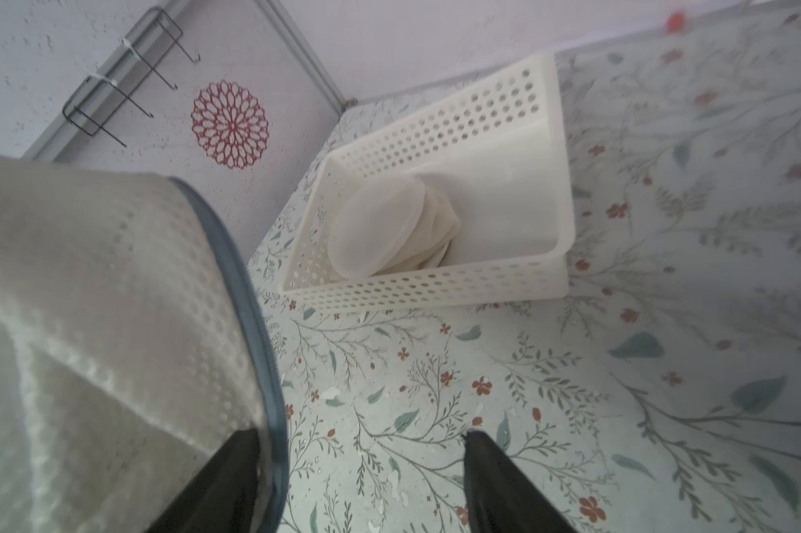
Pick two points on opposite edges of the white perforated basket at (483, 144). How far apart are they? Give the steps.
Actual size ≈ 25.9 cm
Edge pixels: (417, 111), (430, 306)
Size in pixels = √((430 − 417)² + (306 − 111)²) = 195 px
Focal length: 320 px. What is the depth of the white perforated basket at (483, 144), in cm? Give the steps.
Depth = focal length × actual size / size in pixels = 320 × 25.9 / 195 = 42.5 cm
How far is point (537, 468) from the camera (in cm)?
24.9
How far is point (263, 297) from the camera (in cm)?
61.4
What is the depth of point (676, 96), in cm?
32.6
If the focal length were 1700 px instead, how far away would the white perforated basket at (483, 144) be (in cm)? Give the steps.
Depth = focal length × actual size / size in pixels = 1700 × 25.9 / 195 = 225.8 cm
